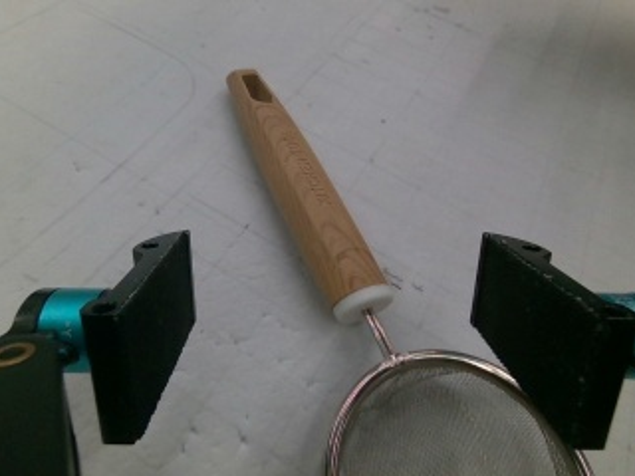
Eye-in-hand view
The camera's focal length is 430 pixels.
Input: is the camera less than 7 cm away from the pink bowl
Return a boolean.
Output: I can't see the pink bowl here.
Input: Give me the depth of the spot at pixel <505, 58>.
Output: 25.5 cm
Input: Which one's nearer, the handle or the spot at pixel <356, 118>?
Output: The handle
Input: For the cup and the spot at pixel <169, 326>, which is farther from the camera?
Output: I don't see the cup anywhere in the frame.
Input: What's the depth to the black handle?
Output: I can't tell, because I don't see any black handle.
